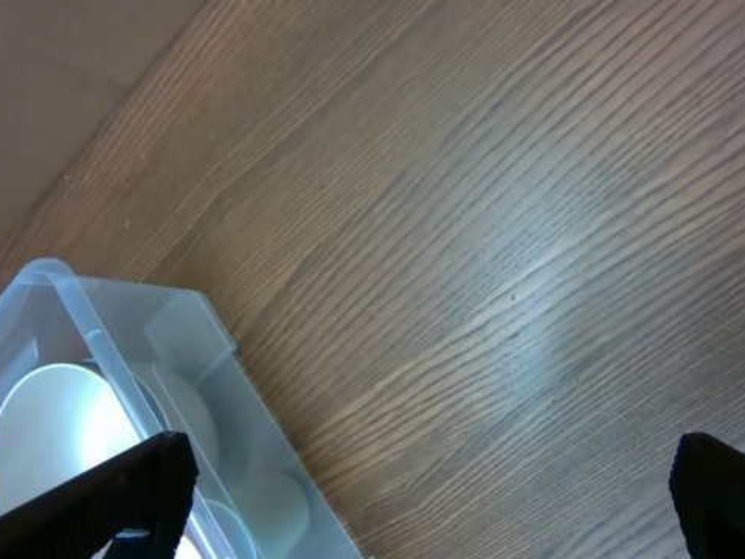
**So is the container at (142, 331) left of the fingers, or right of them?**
left

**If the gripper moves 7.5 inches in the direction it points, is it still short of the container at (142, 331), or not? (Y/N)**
Y

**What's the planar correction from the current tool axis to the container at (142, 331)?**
left: 8.3 inches, down: 4.7 inches

